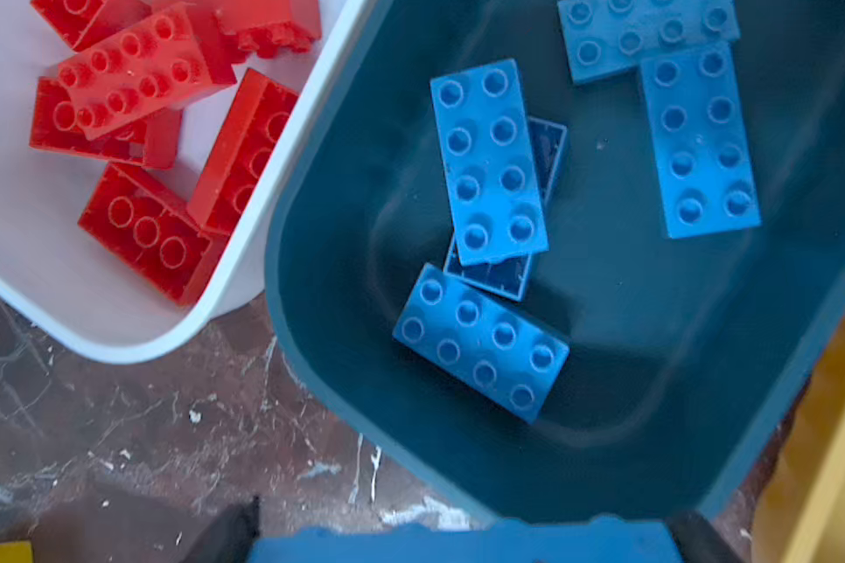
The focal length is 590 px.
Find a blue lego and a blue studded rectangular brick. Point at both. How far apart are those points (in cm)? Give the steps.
Blue lego: pixel (700, 145), depth ≈ 21.4 cm
Blue studded rectangular brick: pixel (653, 14), depth ≈ 22.8 cm
Gap across the image ≈ 5.0 cm
Depth gap = 22.8 - 21.4 = 1.4 cm
Straight-line distance = √(gap across the image² + depth gap²) = √(5.0² + 1.4²) = 5.2 cm
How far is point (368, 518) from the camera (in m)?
0.259
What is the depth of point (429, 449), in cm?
19.4
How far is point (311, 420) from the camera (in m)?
0.267
